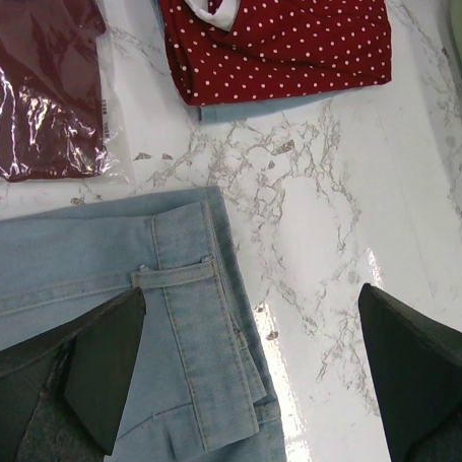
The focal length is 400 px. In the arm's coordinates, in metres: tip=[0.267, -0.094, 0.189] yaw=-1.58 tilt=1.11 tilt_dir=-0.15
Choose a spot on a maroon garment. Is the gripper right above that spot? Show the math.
Maroon garment: at (12, 91)
Going straight down, the gripper lands at: (198, 312)
Error right in the image ≈ -0.133 m
Error up in the image ≈ 0.150 m
Image right, in the arm's axes = (cos(yaw), sin(yaw)) = (cos(-1.58), sin(-1.58)) = (-0.009, -1.000)
Image up, in the arm's axes = (-sin(yaw), cos(yaw)) = (1.000, -0.009)
Move = error right × image right + error up × image up = -0.133 × (-0.009, -1.000) + 0.150 × (1.000, -0.009) = (0.151, 0.132) m
New position = tip + move = (0.267, -0.094) + (0.151, 0.132) = (0.418, 0.038) m
Distance to move = √(0.151² + 0.132²) = 0.201 m
Lined up (within 0.02 m)? 0.201 ≥ 0.02, so no
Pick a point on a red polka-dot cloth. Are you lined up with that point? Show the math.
Red polka-dot cloth: at (285, 48)
Going straight down, the gripper lands at: (198, 312)
Error right in the image ≈ 0.064 m
Error up in the image ≈ 0.215 m
Image right, in the arm's axes = (cos(yaw), sin(yaw)) = (cos(-1.58), sin(-1.58)) = (-0.009, -1.000)
Image up, in the arm's axes = (-sin(yaw), cos(yaw)) = (1.000, -0.009)
Move = error right × image right + error up × image up = 0.064 × (-0.009, -1.000) + 0.215 × (1.000, -0.009) = (0.214, -0.066) m
New position = tip + move = (0.267, -0.094) + (0.214, -0.066) = (0.481, -0.160) m
Distance to move = √(0.214² + (-0.066)²) = 0.224 m
Lined up (within 0.02 m)? 0.224 ≥ 0.02, so no
